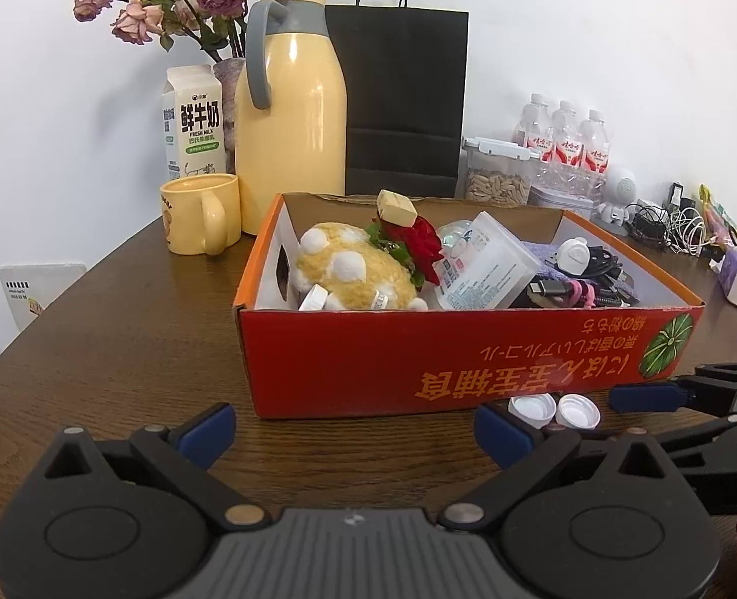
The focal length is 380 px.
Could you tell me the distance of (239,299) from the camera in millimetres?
163

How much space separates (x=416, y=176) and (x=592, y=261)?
0.331 metres

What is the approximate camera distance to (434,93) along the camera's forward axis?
475mm

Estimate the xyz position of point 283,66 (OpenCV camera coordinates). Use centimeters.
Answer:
(-8.9, -25.2, 34.1)

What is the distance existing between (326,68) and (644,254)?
1.918 ft

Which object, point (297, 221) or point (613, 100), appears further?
point (613, 100)

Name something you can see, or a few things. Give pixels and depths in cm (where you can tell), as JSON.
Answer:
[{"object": "yellow plush toy", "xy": [353, 274], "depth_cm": 21.8}, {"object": "clear plastic container", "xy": [484, 269]}]

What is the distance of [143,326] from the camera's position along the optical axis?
0.265m

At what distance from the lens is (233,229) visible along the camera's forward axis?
409 millimetres

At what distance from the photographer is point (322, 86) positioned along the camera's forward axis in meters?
0.370

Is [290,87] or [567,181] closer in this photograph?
[290,87]

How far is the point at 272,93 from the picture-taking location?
34.8 cm

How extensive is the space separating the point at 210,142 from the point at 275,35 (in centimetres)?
19.1

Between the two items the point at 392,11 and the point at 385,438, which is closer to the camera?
the point at 385,438

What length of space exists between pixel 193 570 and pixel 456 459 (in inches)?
6.38

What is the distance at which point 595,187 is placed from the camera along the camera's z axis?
1.928 feet

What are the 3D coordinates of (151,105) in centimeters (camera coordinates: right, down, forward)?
(-41.0, -37.8, 56.1)

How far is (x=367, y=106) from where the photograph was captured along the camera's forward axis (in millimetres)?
494
